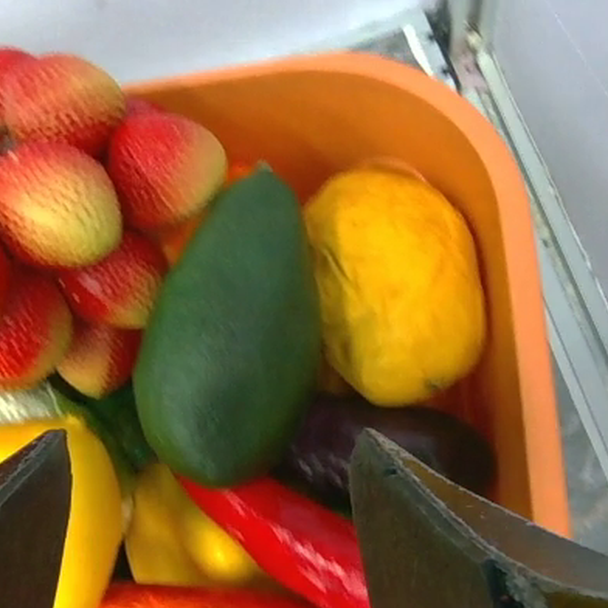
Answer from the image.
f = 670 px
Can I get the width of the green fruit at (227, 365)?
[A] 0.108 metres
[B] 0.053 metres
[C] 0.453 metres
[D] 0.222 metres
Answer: B
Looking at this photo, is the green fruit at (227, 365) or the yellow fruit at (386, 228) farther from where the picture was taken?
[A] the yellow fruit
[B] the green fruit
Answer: A
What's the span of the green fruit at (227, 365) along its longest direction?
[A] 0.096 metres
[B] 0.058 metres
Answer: A
